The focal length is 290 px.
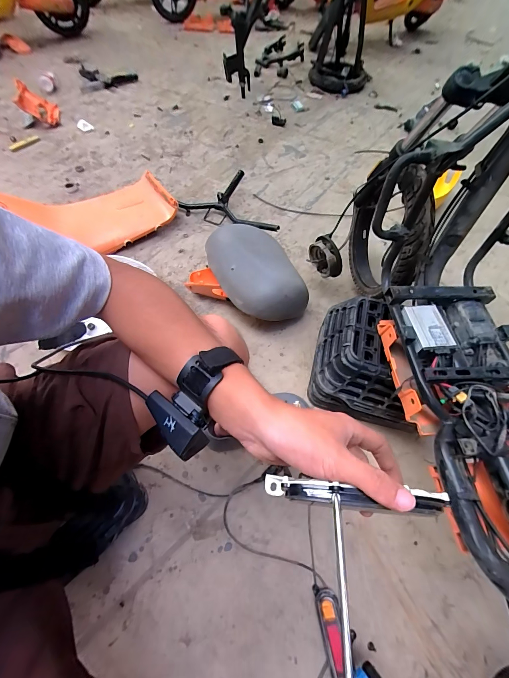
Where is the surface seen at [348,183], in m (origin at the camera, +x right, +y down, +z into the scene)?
(0.421, -0.696, 1.304)

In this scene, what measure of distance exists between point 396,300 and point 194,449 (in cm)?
50.6

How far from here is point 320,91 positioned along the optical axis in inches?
63.00

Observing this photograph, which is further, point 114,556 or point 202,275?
point 202,275

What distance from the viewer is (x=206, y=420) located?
0.286m

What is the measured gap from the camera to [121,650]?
535 millimetres

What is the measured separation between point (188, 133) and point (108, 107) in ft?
1.320

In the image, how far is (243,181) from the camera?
1.189m

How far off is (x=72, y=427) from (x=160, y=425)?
147mm

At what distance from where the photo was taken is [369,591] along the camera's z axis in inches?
23.41

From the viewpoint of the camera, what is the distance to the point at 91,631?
1.785ft

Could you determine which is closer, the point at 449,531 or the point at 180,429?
the point at 180,429

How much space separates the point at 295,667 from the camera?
21.07 inches

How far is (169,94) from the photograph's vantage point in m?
1.418

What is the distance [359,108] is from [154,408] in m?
2.016

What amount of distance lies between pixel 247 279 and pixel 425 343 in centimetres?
46.5

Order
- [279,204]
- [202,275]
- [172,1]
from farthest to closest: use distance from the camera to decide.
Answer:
[172,1] → [279,204] → [202,275]

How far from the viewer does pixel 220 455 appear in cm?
71.2

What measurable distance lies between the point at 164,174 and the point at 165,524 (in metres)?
1.236

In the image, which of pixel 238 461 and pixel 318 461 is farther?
pixel 238 461

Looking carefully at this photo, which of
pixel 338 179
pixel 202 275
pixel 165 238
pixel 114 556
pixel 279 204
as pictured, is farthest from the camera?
pixel 338 179

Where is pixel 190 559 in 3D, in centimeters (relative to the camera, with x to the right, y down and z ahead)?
(-13.5, 46.2, 61.0)

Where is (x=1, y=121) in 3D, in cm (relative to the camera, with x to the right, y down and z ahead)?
(-112.4, -96.7, 129.3)
